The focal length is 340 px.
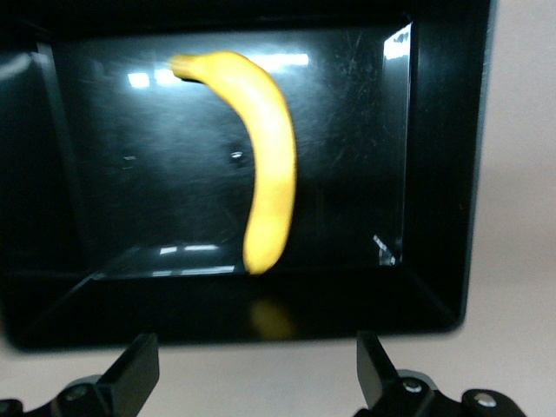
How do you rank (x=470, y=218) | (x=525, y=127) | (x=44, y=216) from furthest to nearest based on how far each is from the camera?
(x=525, y=127) > (x=44, y=216) > (x=470, y=218)

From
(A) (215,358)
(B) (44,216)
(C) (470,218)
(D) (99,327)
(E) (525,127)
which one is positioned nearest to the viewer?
(C) (470,218)

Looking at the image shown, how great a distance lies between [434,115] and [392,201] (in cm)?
8.6

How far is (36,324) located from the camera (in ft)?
0.82

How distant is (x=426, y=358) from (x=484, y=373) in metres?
0.07

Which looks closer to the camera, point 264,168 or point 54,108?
point 264,168

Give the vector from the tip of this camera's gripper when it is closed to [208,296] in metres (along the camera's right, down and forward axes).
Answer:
(-0.050, 0.008, 0.116)

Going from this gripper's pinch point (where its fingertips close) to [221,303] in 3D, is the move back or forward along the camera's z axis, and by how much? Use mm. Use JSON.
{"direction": "forward", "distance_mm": 104}

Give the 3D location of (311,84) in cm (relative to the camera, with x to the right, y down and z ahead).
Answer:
(2.6, -10.6, 28.0)

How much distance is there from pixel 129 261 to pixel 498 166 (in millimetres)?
348

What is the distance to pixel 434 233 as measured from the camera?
0.849 feet

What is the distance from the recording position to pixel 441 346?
0.35 meters

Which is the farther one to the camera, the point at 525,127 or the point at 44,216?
the point at 525,127

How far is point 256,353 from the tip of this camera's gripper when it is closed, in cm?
20.1

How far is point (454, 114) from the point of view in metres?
0.23

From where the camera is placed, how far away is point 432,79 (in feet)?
0.82

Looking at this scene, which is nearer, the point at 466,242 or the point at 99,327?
the point at 466,242

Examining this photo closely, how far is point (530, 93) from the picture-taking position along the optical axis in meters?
0.28

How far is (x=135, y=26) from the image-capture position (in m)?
0.27

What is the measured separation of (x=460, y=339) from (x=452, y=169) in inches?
8.12

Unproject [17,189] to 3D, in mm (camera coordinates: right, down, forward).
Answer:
(-191, -16, 243)

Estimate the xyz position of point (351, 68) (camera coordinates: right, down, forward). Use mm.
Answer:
(58, -119, 277)

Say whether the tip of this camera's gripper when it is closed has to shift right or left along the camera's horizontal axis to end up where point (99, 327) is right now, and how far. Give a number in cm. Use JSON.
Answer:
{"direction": "left", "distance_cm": 12.1}

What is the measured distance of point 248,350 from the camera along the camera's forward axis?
346 mm

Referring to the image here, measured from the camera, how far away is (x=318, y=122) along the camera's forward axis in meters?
0.29

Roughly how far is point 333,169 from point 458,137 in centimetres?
10.5

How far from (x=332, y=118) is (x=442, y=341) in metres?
0.25
